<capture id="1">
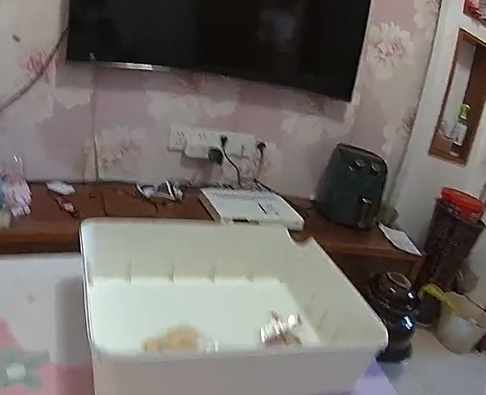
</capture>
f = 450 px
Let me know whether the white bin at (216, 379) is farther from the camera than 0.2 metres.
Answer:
yes
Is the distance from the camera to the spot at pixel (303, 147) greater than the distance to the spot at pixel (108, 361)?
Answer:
yes
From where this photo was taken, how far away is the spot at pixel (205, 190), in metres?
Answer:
1.69 metres
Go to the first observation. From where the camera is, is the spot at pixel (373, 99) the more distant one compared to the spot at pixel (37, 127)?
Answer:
yes
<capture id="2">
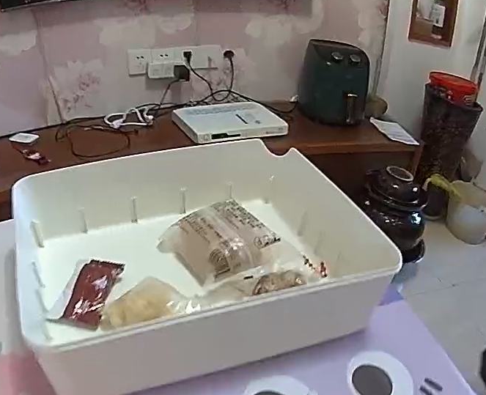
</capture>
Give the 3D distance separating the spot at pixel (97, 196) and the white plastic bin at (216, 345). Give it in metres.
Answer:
0.24 metres
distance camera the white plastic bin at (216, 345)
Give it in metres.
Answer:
0.33 metres
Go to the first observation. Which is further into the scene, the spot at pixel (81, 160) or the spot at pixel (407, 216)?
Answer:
the spot at pixel (407, 216)
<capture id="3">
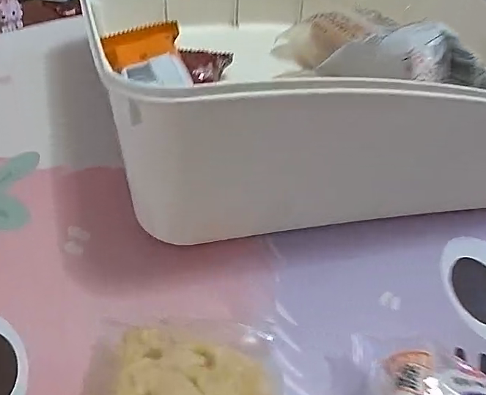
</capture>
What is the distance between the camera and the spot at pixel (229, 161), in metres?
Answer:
0.16 metres
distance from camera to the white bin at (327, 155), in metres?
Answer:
0.18 metres
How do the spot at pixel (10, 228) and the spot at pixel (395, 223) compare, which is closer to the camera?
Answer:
the spot at pixel (10, 228)
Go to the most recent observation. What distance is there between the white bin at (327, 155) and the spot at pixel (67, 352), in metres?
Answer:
0.13 metres
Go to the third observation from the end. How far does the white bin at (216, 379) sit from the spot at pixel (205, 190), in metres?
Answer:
1.32 metres
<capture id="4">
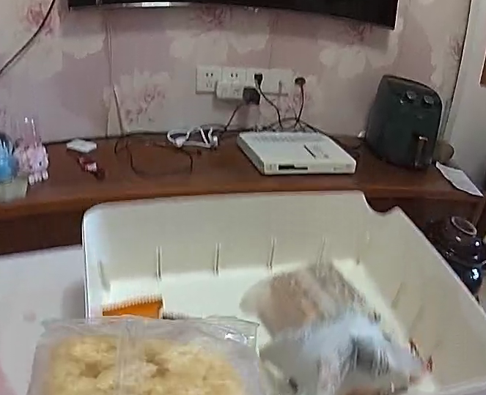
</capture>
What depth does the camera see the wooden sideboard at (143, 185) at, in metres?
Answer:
1.23 metres
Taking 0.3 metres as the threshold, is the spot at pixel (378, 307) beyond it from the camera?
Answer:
yes
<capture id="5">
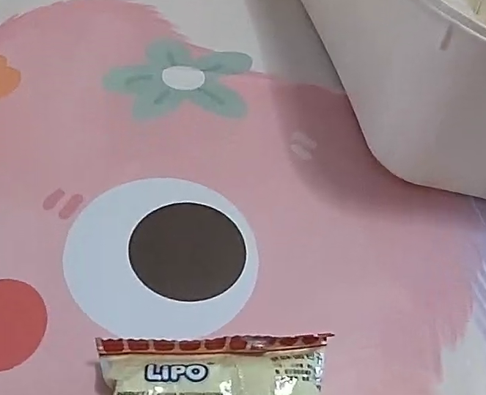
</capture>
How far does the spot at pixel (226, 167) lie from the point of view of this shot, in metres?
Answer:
0.19 metres
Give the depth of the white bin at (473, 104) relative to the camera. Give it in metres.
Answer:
0.15 metres
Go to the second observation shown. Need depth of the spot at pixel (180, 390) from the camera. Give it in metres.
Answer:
0.34 metres
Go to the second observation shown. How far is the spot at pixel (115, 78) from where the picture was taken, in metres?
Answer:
1.54 metres
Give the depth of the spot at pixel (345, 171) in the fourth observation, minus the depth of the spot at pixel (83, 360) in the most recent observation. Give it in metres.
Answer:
1.31 metres
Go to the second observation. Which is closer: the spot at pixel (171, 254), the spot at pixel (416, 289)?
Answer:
the spot at pixel (171, 254)
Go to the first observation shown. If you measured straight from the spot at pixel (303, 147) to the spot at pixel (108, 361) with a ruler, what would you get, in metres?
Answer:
1.65 metres
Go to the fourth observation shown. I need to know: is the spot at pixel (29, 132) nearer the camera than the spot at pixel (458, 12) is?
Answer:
yes
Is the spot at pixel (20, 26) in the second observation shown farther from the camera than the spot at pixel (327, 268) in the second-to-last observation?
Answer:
yes
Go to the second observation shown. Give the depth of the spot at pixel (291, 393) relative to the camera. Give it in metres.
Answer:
0.35 metres
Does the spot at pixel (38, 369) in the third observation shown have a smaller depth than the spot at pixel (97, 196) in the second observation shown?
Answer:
yes
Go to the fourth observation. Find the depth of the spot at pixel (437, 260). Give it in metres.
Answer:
0.40 metres
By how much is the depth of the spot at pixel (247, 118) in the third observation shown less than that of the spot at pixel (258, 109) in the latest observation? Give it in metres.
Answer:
0.07 metres
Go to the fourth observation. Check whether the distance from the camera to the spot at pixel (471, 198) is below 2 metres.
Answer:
yes
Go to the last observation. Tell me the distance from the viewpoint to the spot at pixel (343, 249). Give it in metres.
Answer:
0.17 metres
